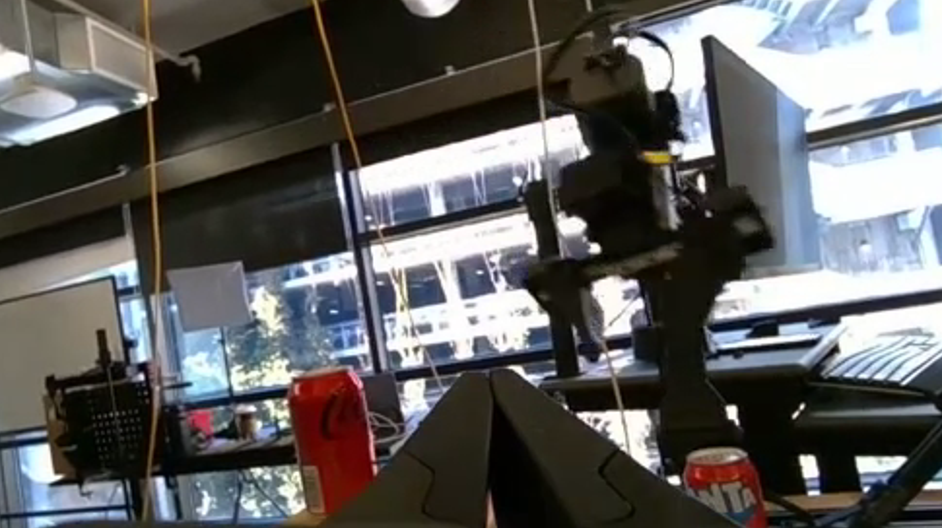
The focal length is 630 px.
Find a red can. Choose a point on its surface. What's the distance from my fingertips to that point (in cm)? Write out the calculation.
Where the fingertips would meet: at (468, 403), depth ≈ 11.0 cm
Red can: at (333, 433), depth ≈ 52.2 cm
Forward = object depth - fingertip depth = 52.2 - 11.0 = 41.2 cm
Right of the fingertips ≈ -7.4 cm
Down from the fingertips ≈ 9.7 cm
Total distance = √(forward² + right² + down²) = √(41.2² + (-7.4)² + 9.7²) = 43.0 cm
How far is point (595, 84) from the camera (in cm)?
46.9
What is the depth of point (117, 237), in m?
3.736
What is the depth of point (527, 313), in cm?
325.0
